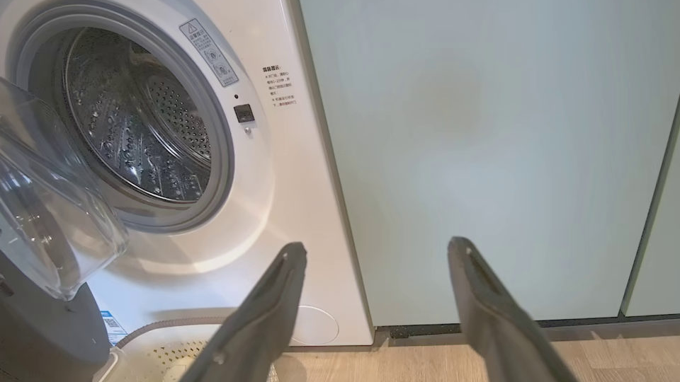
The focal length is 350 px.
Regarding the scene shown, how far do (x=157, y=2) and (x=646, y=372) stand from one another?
896 mm

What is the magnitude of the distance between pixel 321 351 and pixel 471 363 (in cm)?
29.3

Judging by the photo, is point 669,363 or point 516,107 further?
point 669,363

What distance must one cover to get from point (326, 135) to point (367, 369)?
44.8 centimetres

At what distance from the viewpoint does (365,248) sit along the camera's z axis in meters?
0.527

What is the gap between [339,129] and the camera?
1.451 ft

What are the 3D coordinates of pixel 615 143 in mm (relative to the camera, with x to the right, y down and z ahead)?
(338, -59, 388)

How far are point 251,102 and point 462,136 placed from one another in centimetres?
27.2

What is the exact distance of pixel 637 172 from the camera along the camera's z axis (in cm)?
39.9

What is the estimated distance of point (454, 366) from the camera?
59.7 centimetres

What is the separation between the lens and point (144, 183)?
64.3 centimetres

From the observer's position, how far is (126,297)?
2.275ft

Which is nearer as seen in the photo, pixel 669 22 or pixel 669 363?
pixel 669 22

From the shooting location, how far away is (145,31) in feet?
1.447

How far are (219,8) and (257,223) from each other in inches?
11.63

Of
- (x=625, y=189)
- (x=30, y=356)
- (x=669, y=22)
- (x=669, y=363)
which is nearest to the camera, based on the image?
(x=30, y=356)

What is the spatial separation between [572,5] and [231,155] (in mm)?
454

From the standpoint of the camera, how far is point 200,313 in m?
0.674

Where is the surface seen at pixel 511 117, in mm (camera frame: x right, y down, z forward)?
(205, -88, 397)

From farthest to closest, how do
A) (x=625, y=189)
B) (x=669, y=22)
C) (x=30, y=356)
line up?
(x=625, y=189)
(x=669, y=22)
(x=30, y=356)

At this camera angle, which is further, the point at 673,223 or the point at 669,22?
the point at 673,223

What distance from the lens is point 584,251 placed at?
467mm

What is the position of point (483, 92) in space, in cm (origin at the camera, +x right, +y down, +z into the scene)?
(16.6, -11.5, 39.0)
